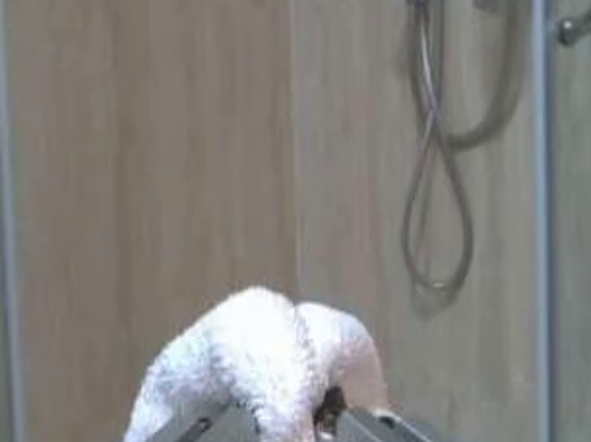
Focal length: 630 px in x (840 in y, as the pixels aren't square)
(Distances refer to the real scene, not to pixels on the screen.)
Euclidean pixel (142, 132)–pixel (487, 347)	0.71 m
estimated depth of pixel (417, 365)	1.24 m
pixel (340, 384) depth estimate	0.19 m
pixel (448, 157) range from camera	1.18 m
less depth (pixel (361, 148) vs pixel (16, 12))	pixel (16, 12)
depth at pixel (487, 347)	1.13 m
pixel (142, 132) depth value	1.22 m
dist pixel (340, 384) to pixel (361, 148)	1.14 m
